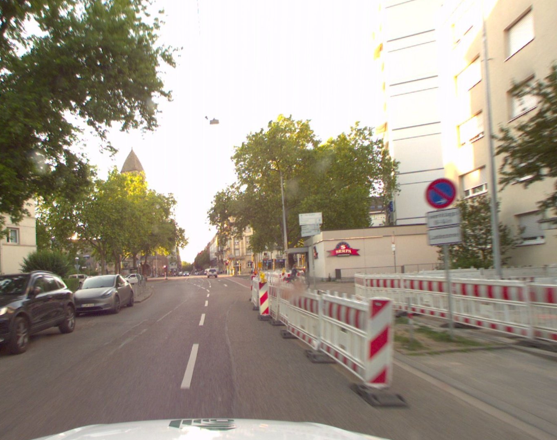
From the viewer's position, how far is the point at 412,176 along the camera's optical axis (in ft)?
176

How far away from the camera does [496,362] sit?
22.3 ft

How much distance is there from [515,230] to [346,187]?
2918 centimetres

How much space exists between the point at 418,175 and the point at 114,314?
45811 mm

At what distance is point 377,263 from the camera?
3580 centimetres

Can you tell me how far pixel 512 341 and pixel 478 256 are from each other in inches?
503

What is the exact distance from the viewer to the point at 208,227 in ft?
176

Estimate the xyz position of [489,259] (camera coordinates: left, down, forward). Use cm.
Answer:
(-909, 188, 2012)

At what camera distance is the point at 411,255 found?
118 ft

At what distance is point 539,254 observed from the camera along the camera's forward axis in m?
19.1

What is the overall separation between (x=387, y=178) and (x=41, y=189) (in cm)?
4056

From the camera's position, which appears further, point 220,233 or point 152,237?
point 152,237

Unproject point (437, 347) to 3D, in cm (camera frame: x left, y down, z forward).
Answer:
(-280, 233, 783)

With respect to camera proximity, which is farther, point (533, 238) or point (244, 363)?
point (533, 238)

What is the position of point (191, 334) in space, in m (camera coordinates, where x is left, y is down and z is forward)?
(2.14, 2.73, 9.21)

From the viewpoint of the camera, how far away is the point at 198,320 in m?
12.1

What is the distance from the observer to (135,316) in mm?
13536

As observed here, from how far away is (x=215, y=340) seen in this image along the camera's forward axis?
8500 mm

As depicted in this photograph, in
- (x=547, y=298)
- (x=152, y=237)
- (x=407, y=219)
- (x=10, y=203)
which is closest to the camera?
(x=547, y=298)

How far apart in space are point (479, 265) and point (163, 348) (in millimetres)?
16062

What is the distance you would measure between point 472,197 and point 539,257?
3.70 meters

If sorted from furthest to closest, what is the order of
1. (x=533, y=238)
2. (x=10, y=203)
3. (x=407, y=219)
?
(x=407, y=219), (x=533, y=238), (x=10, y=203)

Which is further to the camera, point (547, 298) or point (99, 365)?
point (547, 298)
